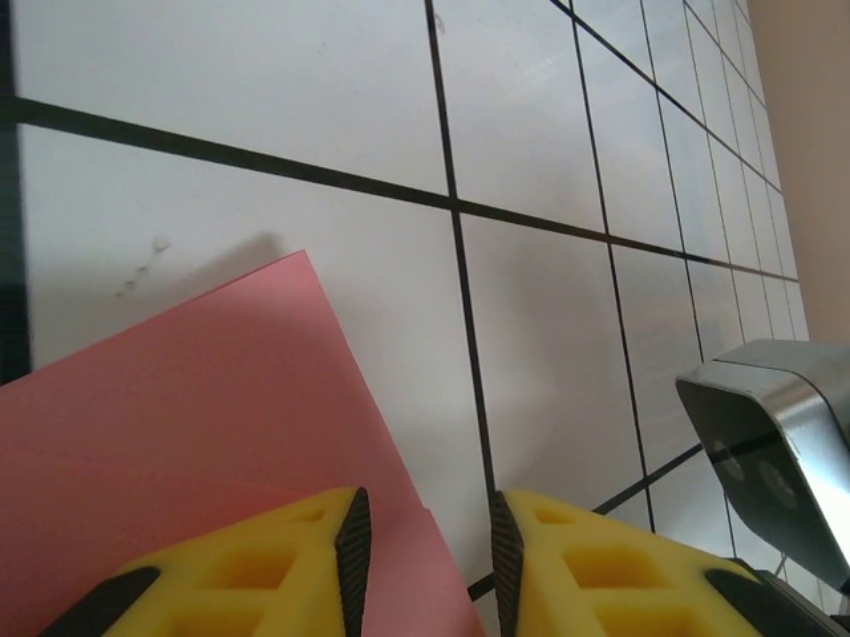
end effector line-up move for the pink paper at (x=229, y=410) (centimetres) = left by 3.3, up by 2.1
